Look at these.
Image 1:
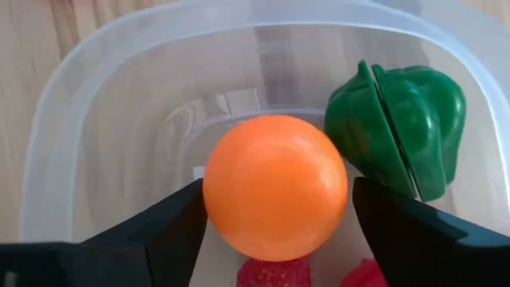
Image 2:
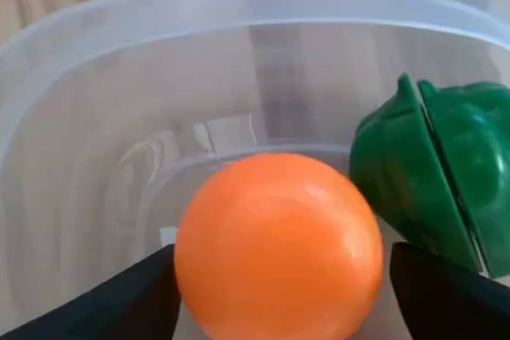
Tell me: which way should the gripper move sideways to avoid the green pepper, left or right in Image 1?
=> Left.
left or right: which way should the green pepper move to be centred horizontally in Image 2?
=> Left.
